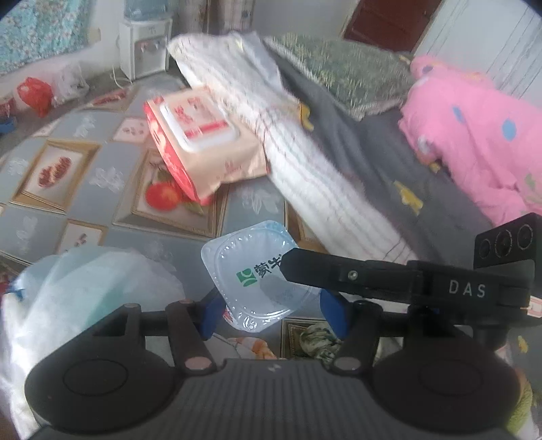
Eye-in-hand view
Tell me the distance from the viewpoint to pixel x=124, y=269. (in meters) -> 0.153
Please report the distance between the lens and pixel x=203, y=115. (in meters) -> 0.302
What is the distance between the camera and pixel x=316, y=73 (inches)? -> 16.8
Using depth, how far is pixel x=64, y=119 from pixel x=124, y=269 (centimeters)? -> 38.8
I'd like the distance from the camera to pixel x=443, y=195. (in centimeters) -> 41.2
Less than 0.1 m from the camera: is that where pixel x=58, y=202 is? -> no
